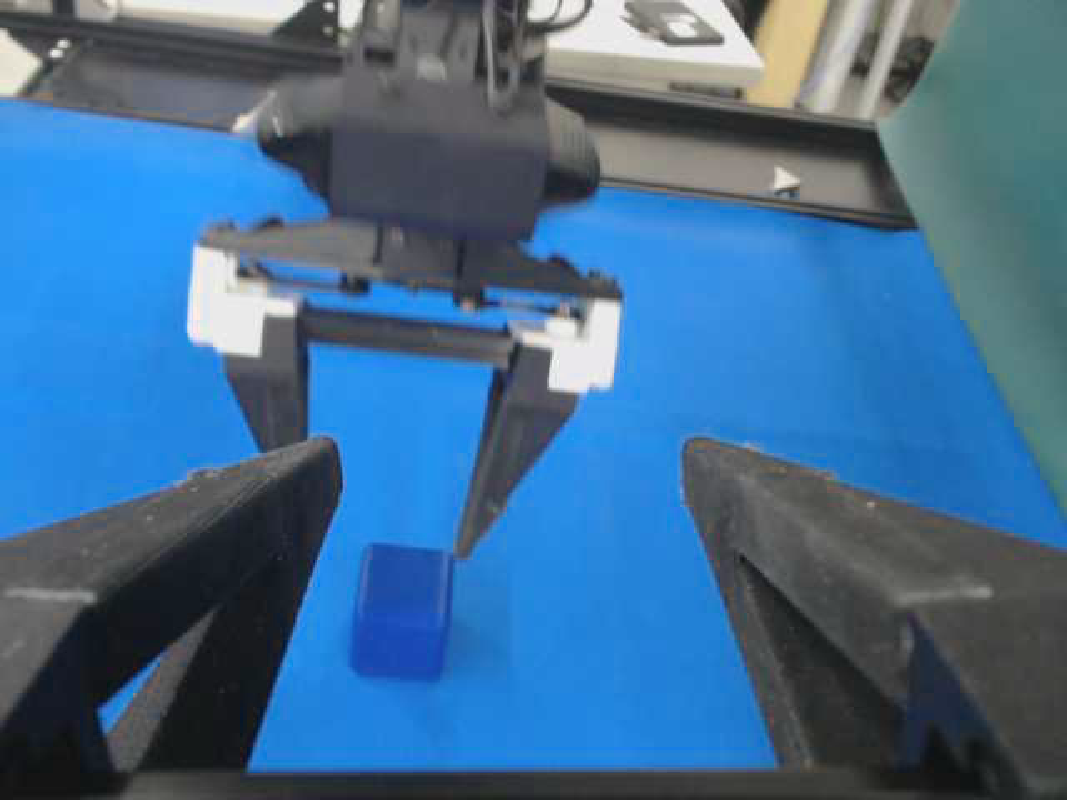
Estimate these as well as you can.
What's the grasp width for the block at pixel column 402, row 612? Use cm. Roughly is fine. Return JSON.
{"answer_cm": 4}
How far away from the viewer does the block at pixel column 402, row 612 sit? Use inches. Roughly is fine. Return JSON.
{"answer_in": 17}
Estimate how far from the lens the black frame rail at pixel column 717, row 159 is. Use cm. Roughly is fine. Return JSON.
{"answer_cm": 88}
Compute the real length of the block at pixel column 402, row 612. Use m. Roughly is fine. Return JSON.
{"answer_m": 0.05}
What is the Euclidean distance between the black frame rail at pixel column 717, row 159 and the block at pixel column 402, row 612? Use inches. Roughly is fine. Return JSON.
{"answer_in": 22}
